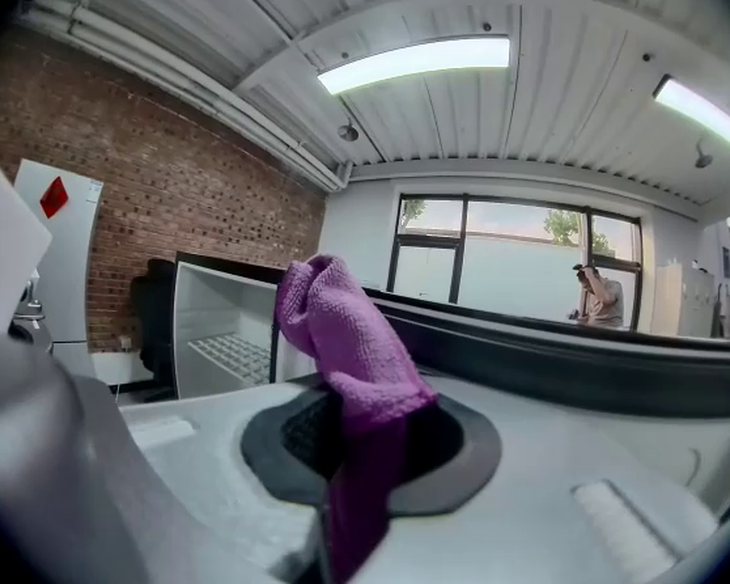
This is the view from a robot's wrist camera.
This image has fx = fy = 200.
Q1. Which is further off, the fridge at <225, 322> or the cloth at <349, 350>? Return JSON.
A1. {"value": "fridge"}

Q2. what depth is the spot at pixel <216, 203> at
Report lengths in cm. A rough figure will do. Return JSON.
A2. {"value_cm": 148}

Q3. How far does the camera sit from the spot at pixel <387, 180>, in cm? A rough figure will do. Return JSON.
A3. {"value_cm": 250}

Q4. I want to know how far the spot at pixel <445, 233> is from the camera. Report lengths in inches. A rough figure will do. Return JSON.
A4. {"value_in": 98}

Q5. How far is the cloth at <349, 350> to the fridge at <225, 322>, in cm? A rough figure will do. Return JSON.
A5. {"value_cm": 57}

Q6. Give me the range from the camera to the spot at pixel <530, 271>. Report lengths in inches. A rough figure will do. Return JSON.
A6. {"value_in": 82}

